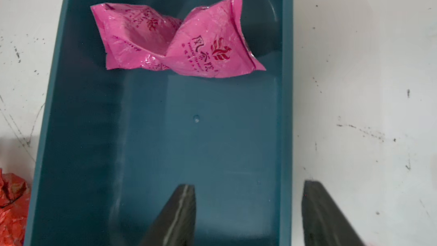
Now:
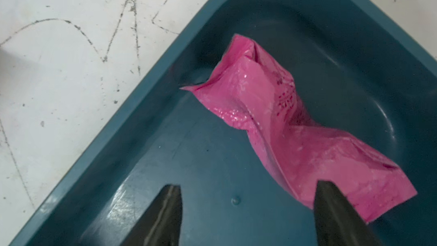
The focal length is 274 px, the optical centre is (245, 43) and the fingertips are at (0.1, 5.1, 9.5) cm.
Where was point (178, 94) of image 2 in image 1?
[117, 77]
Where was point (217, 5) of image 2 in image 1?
[66, 1]
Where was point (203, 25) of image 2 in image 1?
[65, 18]
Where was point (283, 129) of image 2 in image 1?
[155, 35]
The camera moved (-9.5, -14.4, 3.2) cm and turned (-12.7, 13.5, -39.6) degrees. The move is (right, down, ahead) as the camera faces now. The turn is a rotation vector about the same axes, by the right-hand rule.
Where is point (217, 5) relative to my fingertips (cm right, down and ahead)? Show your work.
In image 1: (66, 1)
Lens distortion: small
Corrected for the turn = (66, 1) rotated by (12.7, -13.5, 39.6) degrees = (51, -246)
Shift in y = -246 - 5 = -251 px
Pixels from centre = -246 - 43 = -289 px
Depth = (focal length · move down - pixels from centre · move ahead) / shift = (274 · (-14.4) - (-289) · 3.2) / (-251) = (-3945.6 - (-924.8)) / (-251) = -3020.8 / (-251) = 12.0 cm
Right of the camera ≈ -1.2 cm
Down from the camera ≈ -1.5 cm
Offset = (right, down, depth) - fingertips = (-1.2, -1.5, 12.0) - (0.1, 5.1, 9.5) = (-1.3, -6.6, 2.5) cm
If I closed now, would that point be between the fingertips? no
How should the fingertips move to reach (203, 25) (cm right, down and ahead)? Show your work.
In image 1: (65, 18)
Lens distortion: small
Corrected for the turn = (65, 18) rotated by (12.7, -13.5, 39.6) degrees = (37, -228)
Shift in y = -228 - 25 = -253 px
Pixels from centre = -228 - 43 = -271 px
Depth = (focal length · move down - pixels from centre · move ahead) / shift = (274 · (-14.4) - (-271) · 3.2) / (-253) = (-3945.6 - (-867.2)) / (-253) = -3078.4 / (-253) = 12.2 cm
Right of the camera = (x - centre x) · depth / focal length = (203 - 245) · 12.2 / 274 = -1.9 cm
Down from the camera = (y - centre y) · depth / focal length = (25 - 43) · 12.2 / 274 = -0.8 cm
Offset = (right, down, depth) - fingertips = (-1.9, -0.8, 12.2) - (0.1, 5.1, 9.5) = (-2.0, -5.9, 2.7) cm
If I closed now, would that point be between the fingertips? no
